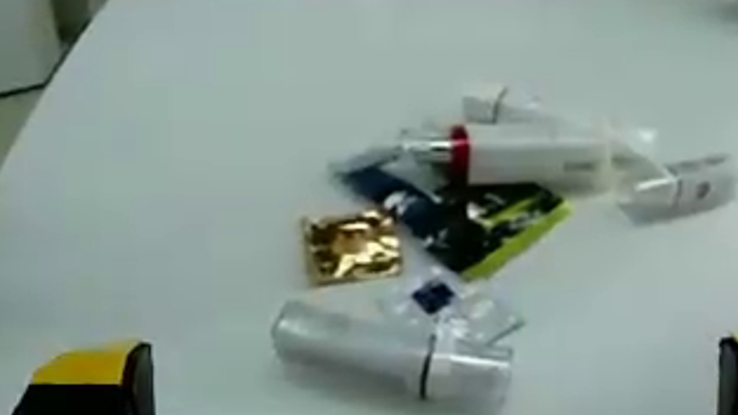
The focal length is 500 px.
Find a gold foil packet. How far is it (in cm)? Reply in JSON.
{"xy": [352, 244], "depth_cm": 32.4}
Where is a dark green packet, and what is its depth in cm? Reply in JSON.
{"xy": [472, 222], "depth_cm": 34.4}
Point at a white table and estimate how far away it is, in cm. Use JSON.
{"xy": [326, 62], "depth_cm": 57.2}
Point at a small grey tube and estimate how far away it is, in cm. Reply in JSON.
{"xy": [680, 182], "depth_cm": 34.9}
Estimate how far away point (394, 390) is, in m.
0.235
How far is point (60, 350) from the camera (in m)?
0.224
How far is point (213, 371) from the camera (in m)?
0.234
